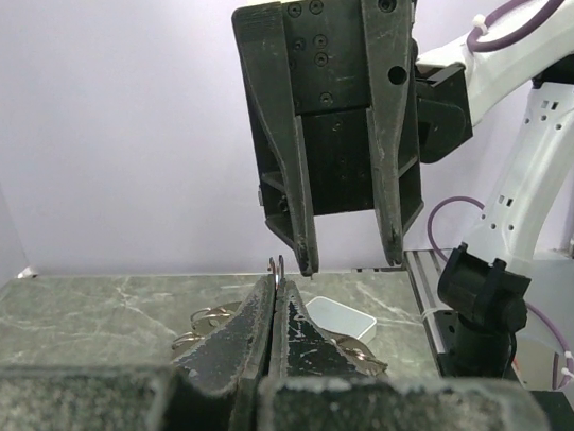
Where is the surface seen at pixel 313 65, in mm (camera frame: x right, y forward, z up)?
(12, 208, 67)

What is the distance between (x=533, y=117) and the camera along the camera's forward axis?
0.46 meters

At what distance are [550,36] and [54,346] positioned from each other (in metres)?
0.69

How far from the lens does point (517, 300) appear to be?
0.47m

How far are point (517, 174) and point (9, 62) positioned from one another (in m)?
0.75

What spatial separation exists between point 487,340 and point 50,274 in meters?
0.78

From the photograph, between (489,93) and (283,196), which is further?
(489,93)

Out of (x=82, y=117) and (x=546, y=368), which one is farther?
(x=82, y=117)

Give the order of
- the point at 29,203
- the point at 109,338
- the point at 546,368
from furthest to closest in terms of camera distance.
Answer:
the point at 29,203
the point at 109,338
the point at 546,368

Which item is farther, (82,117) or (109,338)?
(82,117)

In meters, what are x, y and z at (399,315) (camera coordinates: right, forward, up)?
(0.163, 0.652, -0.145)

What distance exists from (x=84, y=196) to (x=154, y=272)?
183 millimetres

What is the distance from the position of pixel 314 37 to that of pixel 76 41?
0.63m

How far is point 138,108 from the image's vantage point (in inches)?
29.35

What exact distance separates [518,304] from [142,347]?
47.6 cm

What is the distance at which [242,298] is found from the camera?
0.72 m

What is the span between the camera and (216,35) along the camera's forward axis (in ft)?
2.27

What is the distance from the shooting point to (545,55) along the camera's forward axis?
38.4cm

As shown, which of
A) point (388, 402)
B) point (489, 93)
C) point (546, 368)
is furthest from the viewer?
point (546, 368)

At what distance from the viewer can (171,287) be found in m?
0.77

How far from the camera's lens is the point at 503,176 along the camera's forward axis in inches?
19.19

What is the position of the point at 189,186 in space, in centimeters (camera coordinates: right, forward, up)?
(-16.7, 79.2, 4.9)

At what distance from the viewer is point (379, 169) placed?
0.17 metres
